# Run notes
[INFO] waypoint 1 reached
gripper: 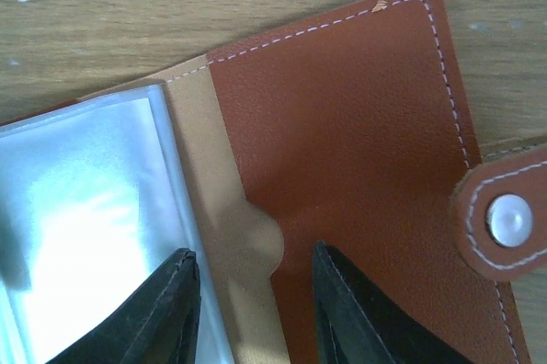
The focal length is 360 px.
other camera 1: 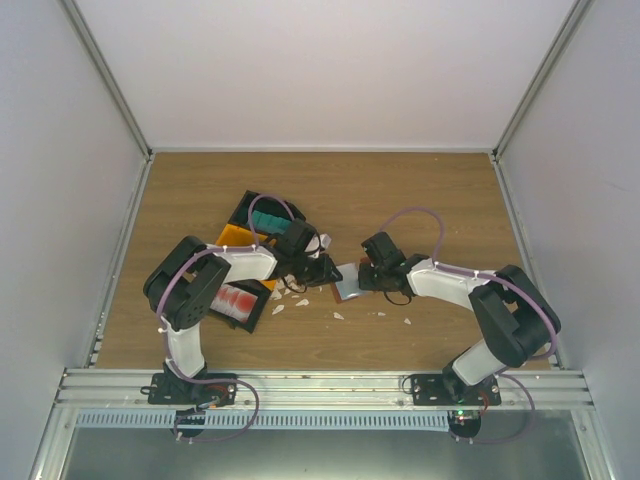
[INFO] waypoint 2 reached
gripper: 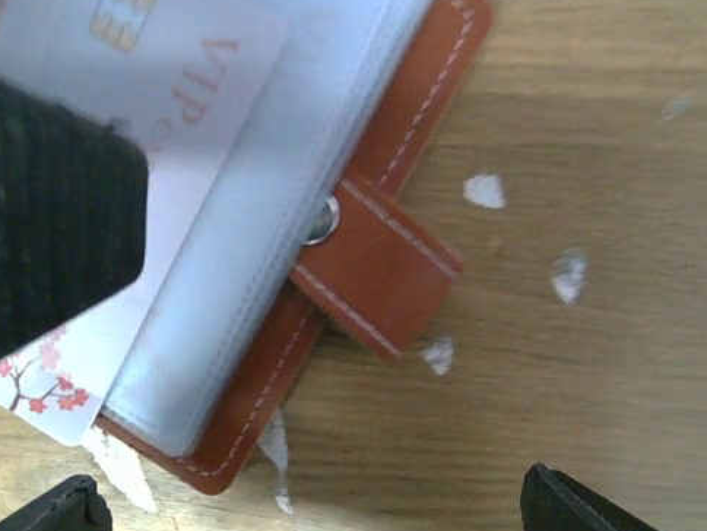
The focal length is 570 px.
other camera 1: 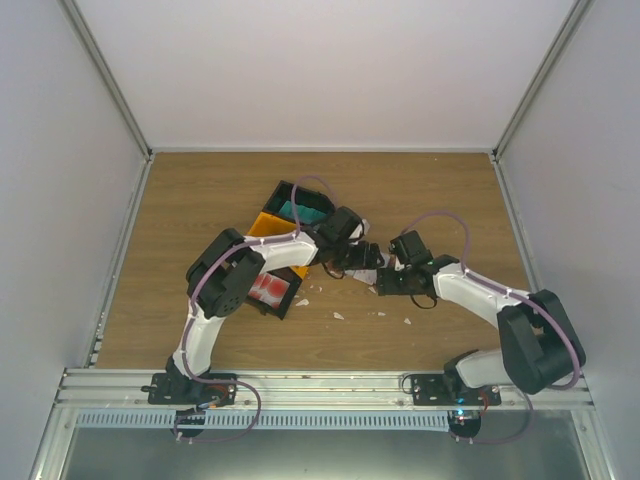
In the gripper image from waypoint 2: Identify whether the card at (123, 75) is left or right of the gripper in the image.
left
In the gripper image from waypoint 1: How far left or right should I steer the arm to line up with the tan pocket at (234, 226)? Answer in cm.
left: 0.6
